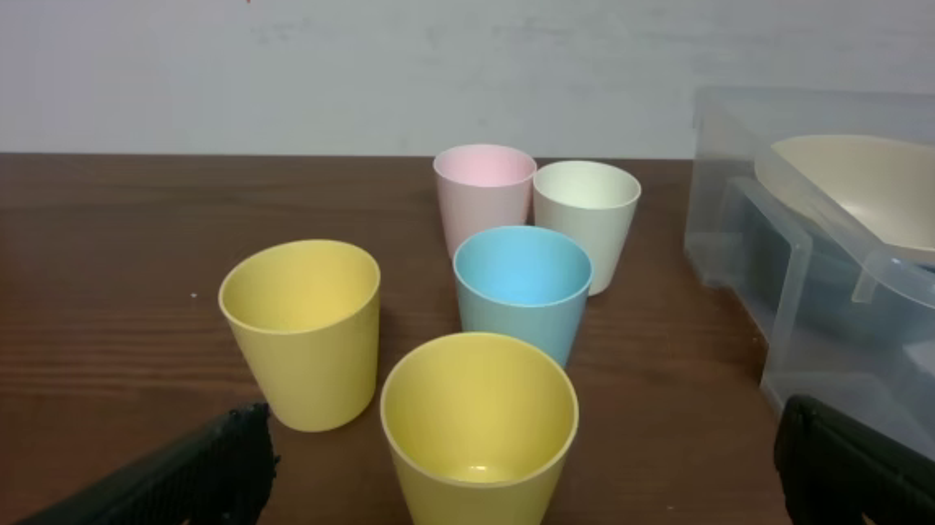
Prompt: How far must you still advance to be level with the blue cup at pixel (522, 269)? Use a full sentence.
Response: Along the tool axis, the blue cup at pixel (522, 269) sits beyond the tool tip by 0.211 m.

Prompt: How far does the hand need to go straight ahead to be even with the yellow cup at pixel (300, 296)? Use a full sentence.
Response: The forward offset of the yellow cup at pixel (300, 296) from the gripper's fingertips along the tool axis is 0.178 m.

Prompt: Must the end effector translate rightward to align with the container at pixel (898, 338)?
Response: Yep

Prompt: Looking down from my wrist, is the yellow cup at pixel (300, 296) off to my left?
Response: Yep

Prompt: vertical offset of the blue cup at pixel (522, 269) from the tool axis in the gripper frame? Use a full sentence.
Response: For the arm to point straight at the blue cup at pixel (522, 269), its up/down shift in the gripper's frame is 0.085 m down.

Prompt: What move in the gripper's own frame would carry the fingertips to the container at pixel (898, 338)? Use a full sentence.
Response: The hand-frame displacement from the fingertips to the container at pixel (898, 338) is 0.176 m right, 0.074 m down and 0.125 m forward.

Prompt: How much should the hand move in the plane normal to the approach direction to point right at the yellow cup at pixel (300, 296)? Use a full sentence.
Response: In the gripper's own frame, pointing the fingers straight at the yellow cup at pixel (300, 296) calls for a shift of 0.119 m left and 0.085 m down.

